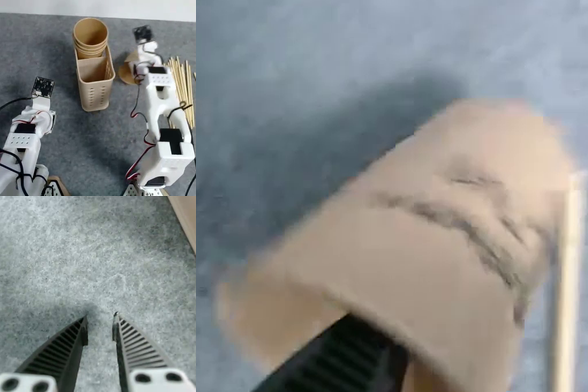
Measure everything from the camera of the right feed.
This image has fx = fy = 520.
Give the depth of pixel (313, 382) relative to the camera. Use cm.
9.3cm
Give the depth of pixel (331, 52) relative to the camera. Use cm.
20.8cm
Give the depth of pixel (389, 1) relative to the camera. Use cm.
21.4cm
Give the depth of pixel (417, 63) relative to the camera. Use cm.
20.8cm
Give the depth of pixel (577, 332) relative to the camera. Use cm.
18.4cm
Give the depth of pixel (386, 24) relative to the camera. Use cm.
21.2cm
